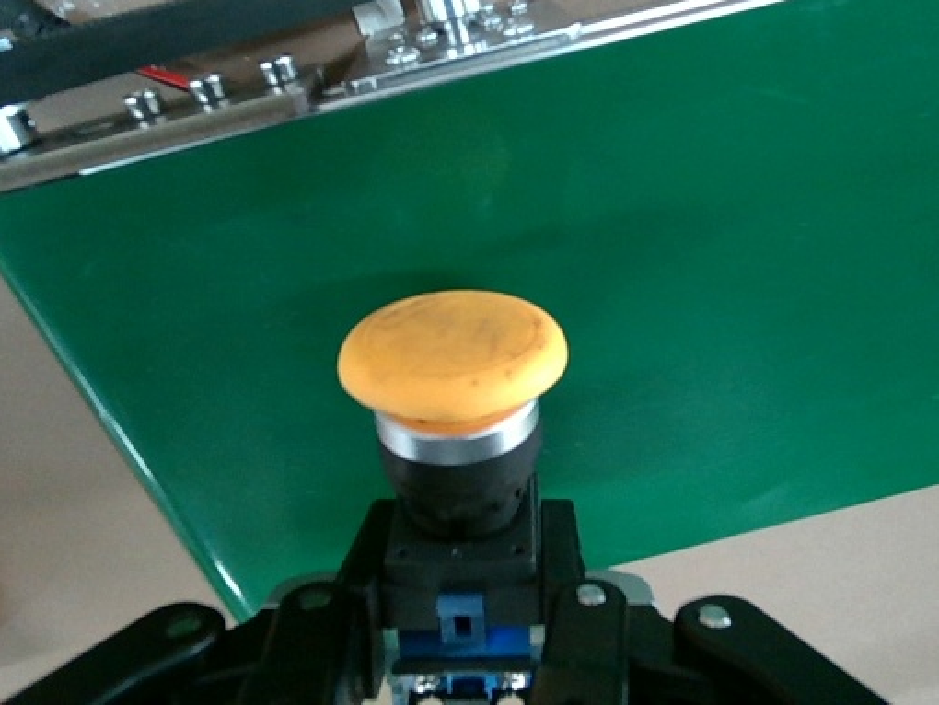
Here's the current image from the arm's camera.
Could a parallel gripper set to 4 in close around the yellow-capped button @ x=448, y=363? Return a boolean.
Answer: True
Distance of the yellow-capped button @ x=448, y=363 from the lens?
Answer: 12.7 cm
